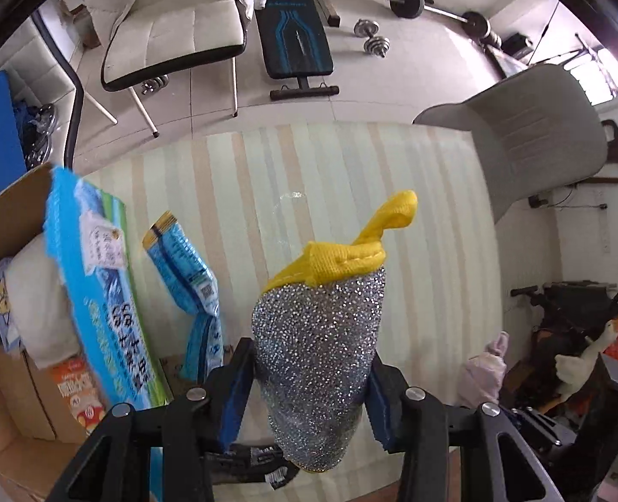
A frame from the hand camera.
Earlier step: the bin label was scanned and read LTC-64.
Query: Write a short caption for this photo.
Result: Gripper holding a sparkly item over a table
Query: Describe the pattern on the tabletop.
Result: It has pale stripes in cream, beige and grey tones.
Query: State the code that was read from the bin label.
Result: LTC-64
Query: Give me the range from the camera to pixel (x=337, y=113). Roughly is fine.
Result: Approximately 40 in
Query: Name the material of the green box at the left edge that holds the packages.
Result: The box is brown, not green; it's cardboard.
